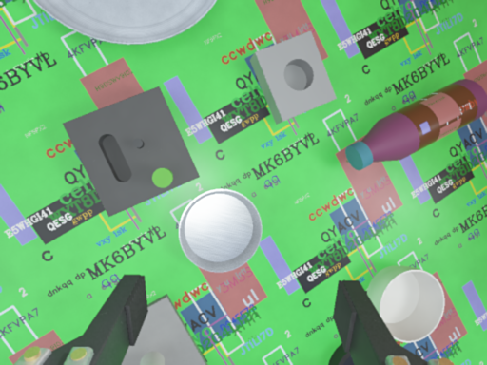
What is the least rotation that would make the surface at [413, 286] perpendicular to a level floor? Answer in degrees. 88 deg
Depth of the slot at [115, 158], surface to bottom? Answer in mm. 15 mm
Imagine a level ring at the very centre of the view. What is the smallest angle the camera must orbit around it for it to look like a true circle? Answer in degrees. 12 deg
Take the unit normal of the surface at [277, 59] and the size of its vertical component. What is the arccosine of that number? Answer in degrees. 0 deg
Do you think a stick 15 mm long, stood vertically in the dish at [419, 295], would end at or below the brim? yes
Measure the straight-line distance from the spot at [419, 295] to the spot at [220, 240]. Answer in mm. 268 mm
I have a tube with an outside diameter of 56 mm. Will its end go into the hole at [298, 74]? no
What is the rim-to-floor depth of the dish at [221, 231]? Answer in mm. 16 mm
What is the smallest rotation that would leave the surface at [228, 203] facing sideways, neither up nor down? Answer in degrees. 90 deg
